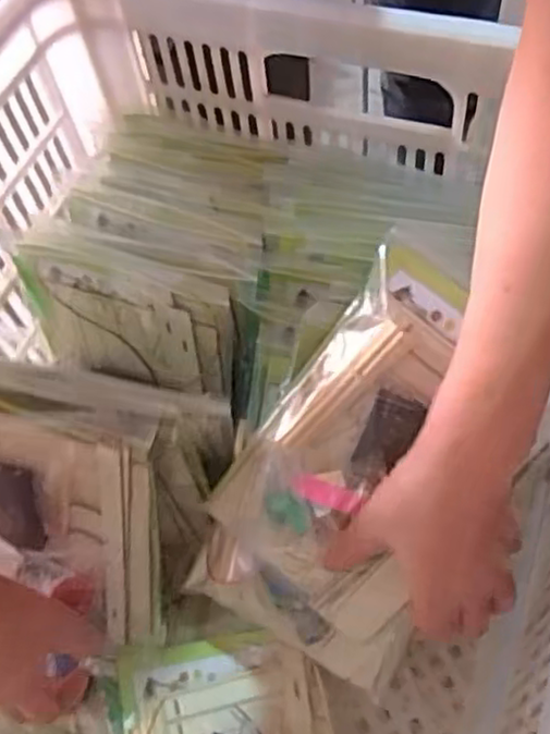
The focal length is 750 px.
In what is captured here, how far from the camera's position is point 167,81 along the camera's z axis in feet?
1.668

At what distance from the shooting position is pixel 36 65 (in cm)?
47.9

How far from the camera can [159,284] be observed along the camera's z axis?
447 mm

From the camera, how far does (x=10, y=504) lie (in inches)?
18.22

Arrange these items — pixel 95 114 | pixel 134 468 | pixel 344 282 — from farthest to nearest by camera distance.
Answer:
pixel 95 114
pixel 344 282
pixel 134 468

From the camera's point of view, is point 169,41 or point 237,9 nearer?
point 237,9

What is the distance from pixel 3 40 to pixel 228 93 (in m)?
0.136

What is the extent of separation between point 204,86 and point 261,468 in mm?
254

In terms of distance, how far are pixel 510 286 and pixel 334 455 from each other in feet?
0.550

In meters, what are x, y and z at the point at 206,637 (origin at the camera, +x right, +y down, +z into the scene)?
(-0.050, 0.198, 0.539)

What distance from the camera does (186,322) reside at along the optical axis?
1.536 ft

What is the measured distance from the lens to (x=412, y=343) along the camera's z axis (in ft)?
1.457

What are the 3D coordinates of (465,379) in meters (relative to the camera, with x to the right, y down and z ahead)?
(0.090, 0.006, 0.349)

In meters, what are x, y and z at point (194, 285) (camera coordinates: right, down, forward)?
(-0.047, -0.047, 0.443)

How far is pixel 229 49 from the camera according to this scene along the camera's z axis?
46.8 cm

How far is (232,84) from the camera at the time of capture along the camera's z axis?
490 millimetres

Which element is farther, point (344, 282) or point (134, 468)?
point (344, 282)

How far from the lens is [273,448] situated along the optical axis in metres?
0.460

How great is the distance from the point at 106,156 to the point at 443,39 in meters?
0.250

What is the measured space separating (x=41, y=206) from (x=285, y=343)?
0.190 meters

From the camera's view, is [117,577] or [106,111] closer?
[117,577]

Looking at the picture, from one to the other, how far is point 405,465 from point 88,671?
291 millimetres

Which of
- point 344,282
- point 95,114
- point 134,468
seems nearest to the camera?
point 134,468
